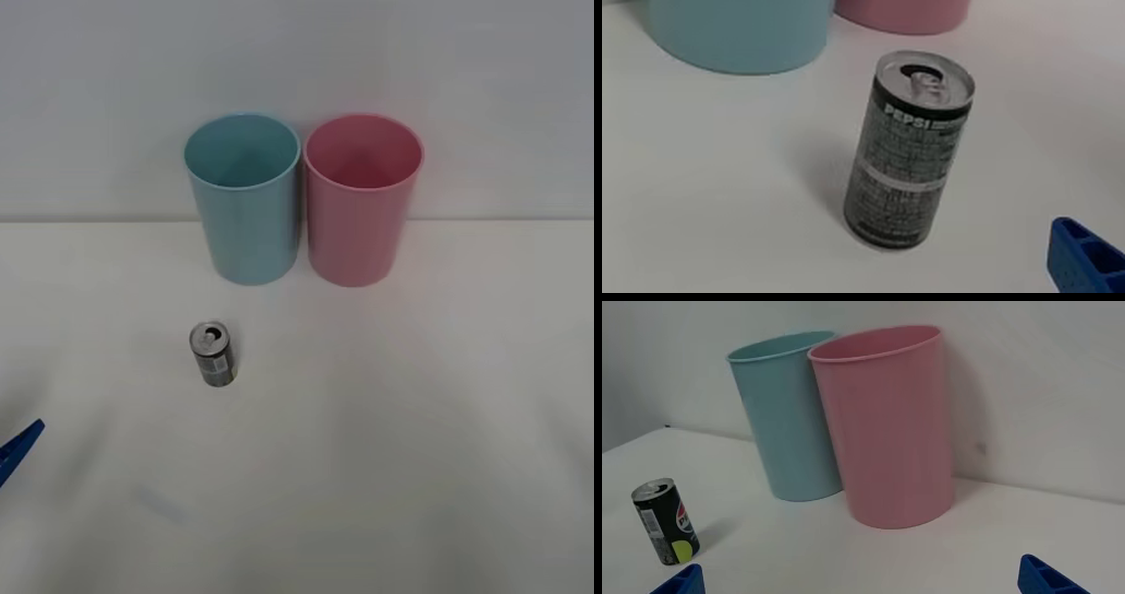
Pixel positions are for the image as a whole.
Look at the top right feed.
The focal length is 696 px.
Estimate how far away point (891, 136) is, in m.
0.359
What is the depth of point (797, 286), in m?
0.364
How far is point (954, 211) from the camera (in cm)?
43.0
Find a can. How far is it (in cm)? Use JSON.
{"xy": [908, 147], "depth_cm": 35.7}
